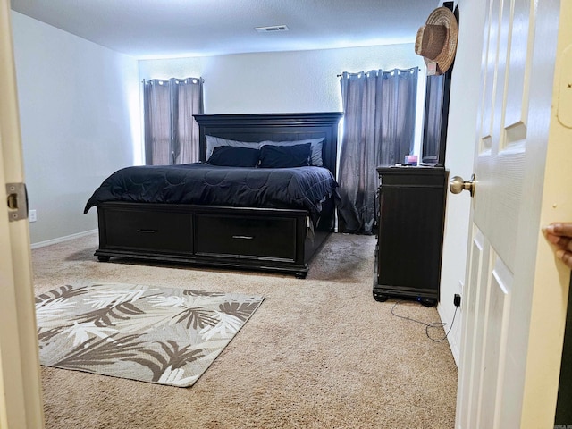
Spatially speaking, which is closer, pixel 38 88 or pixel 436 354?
pixel 436 354

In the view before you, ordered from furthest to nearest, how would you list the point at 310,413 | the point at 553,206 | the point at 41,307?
1. the point at 41,307
2. the point at 310,413
3. the point at 553,206

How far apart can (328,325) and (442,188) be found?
3.58 feet

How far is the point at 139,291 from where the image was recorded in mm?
2611

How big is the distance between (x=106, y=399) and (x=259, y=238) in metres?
1.74

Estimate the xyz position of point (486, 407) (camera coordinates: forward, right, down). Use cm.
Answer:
(71, 38, 37)

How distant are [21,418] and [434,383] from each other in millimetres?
1465

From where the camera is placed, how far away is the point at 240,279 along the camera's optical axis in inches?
115

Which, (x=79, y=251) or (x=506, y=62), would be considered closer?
(x=506, y=62)

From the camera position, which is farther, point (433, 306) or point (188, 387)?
point (433, 306)

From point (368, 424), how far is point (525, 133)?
3.71ft

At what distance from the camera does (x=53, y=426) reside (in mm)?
1279

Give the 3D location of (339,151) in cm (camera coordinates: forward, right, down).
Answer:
(477, 68, -80)

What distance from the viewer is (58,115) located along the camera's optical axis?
4.11 metres

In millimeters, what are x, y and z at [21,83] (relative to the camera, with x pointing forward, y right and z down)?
(3658, -2591, -1280)

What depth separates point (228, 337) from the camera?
1.95m

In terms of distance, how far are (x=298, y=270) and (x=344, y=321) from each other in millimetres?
835

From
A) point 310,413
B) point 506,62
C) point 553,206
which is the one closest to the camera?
point 553,206

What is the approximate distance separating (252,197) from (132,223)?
1.16 metres

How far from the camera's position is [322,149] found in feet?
15.2

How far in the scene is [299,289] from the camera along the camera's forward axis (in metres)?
2.71

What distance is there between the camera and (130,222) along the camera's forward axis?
3.30 meters

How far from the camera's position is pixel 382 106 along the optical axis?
4523 millimetres
